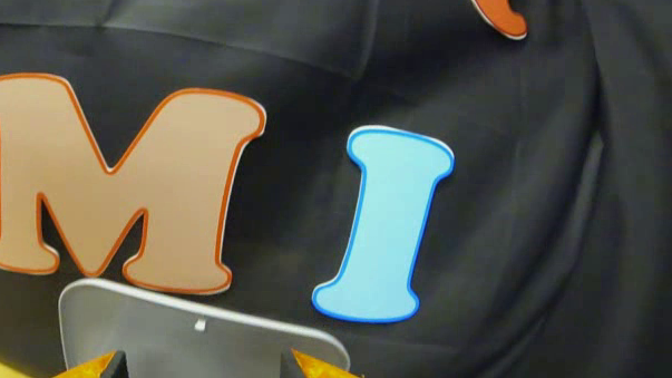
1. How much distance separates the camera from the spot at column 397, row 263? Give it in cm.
47.7 centimetres.
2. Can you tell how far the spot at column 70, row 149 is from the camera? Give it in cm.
32.2 centimetres.
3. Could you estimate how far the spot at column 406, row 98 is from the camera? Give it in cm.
46.6 centimetres.
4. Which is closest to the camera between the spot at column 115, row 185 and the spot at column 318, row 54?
The spot at column 115, row 185.
